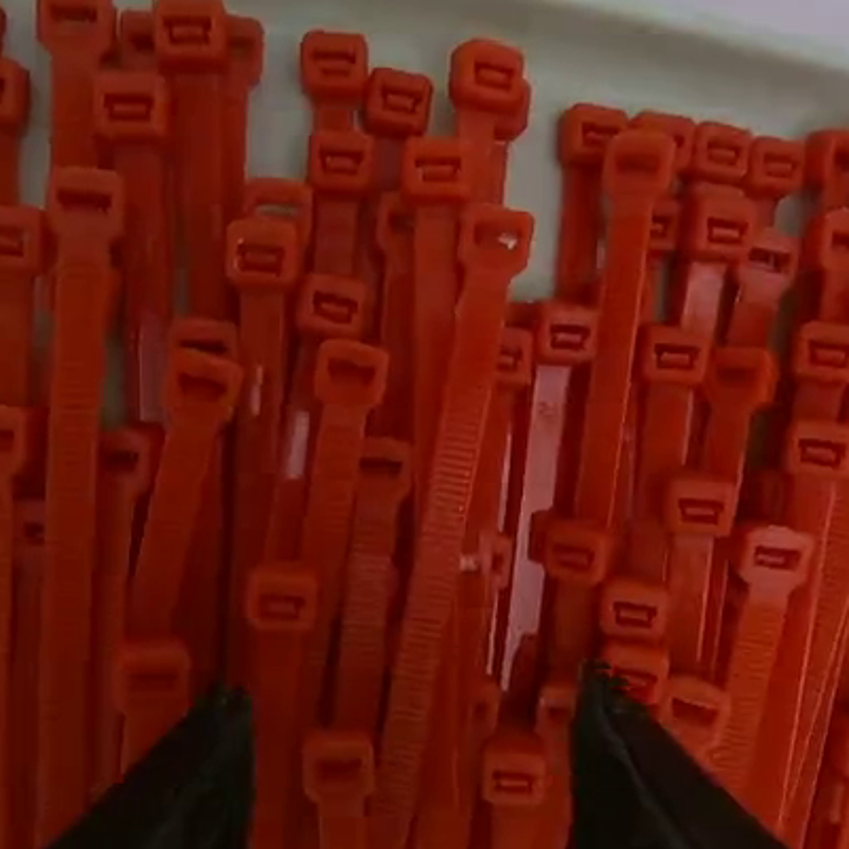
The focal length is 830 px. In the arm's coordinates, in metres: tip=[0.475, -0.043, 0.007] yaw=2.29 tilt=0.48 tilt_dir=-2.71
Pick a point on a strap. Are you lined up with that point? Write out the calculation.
Strap: pixel (83, 208)
Going straight down, the gripper lands at: (396, 679)
Offset right in the picture ≈ -0.040 m
Offset up in the picture ≈ 0.062 m
Picture right, in the arm's axes = (cos(yaw), sin(yaw)) = (cos(2.29), sin(2.29)) = (-0.659, 0.752)
Picture up, in the arm's axes = (-sin(yaw), cos(yaw)) = (-0.752, -0.659)
Move = offset right × picture right + offset up × picture up = -0.040 × (-0.659, 0.752) + 0.062 × (-0.752, -0.659) = (-0.020, -0.071) m
New position = tip + move = (0.475, -0.043) + (-0.020, -0.071) = (0.455, -0.114) m
Length of the move = √((-0.020)² + (-0.071)²) = 0.074 m
Lined up (within 0.02 m)? 0.074 ≥ 0.02, so no
